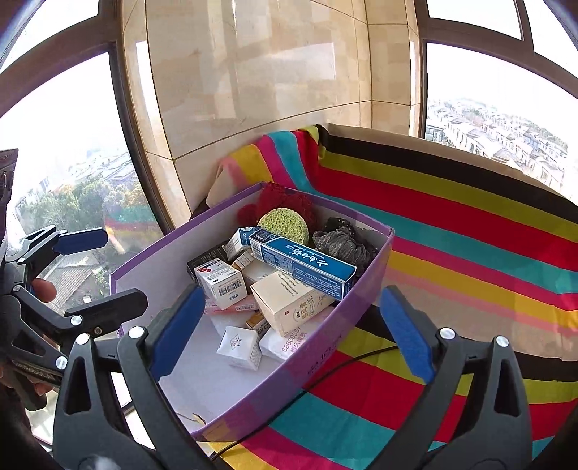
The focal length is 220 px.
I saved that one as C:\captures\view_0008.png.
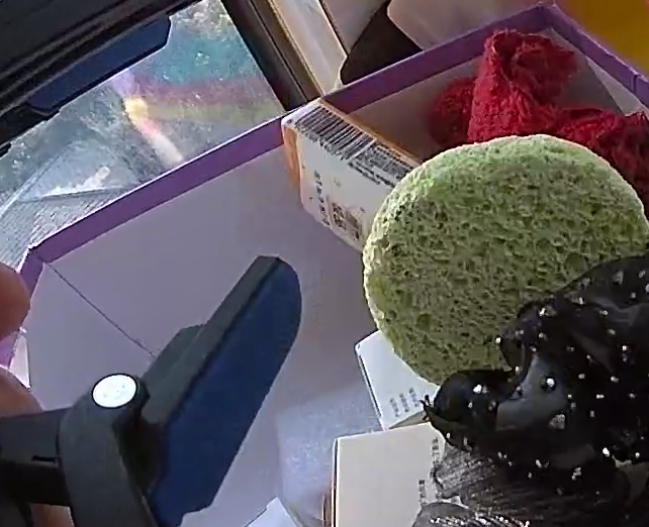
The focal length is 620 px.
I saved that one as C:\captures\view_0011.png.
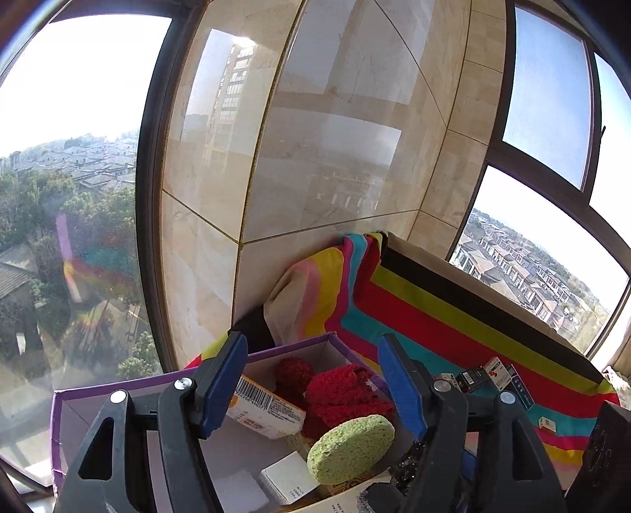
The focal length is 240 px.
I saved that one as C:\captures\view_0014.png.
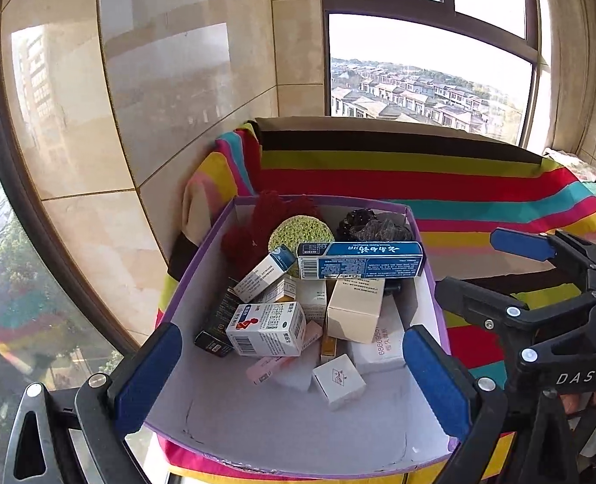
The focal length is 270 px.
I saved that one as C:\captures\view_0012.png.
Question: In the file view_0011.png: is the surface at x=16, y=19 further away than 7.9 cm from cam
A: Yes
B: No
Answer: A

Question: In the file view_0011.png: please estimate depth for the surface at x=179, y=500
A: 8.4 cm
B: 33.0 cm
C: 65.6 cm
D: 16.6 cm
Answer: A

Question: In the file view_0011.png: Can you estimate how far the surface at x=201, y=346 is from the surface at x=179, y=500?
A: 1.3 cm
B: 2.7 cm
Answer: B

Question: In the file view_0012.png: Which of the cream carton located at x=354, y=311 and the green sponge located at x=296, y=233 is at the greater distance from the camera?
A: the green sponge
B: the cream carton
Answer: A

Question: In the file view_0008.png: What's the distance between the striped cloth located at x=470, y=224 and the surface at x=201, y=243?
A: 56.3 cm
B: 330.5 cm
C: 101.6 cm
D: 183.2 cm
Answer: A

